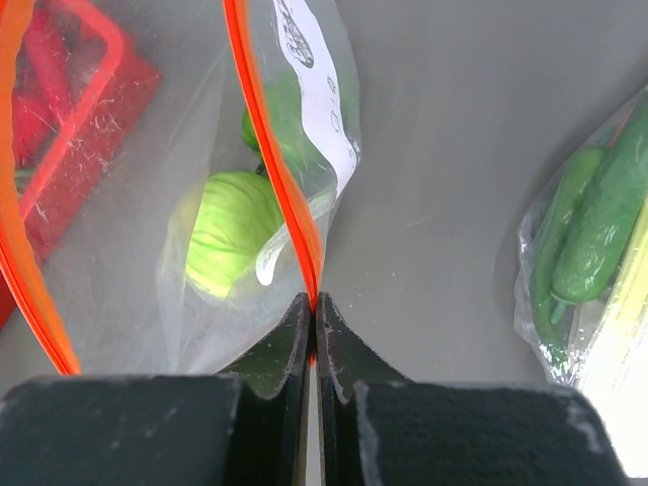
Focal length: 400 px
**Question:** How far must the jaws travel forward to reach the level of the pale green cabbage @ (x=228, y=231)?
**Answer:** 4.3in

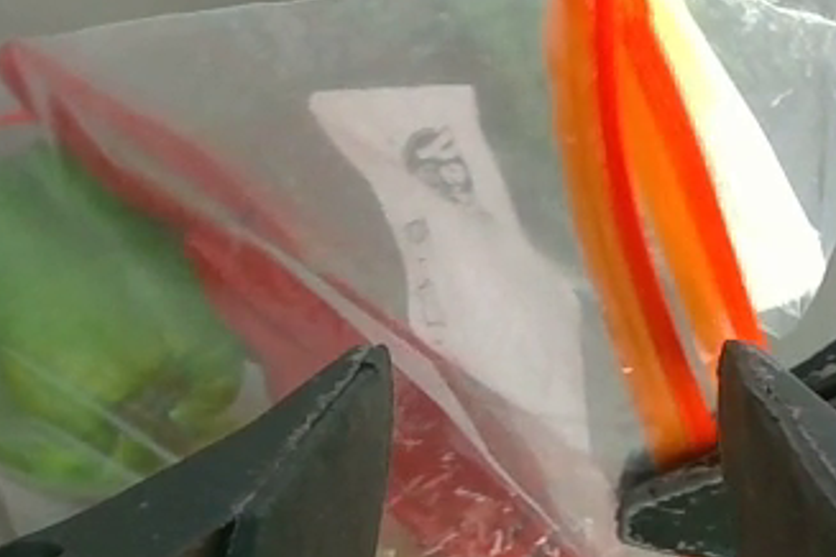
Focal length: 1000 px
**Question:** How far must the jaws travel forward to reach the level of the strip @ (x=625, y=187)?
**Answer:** 1.1in

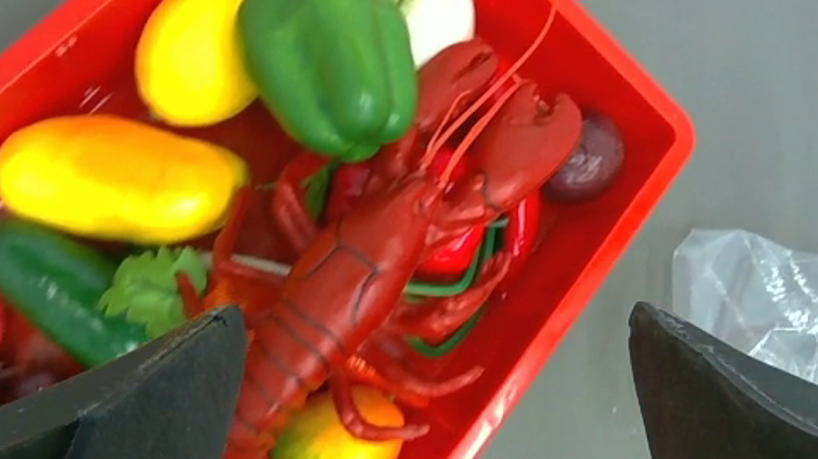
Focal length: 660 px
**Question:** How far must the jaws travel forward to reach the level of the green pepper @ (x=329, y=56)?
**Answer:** 6.4in

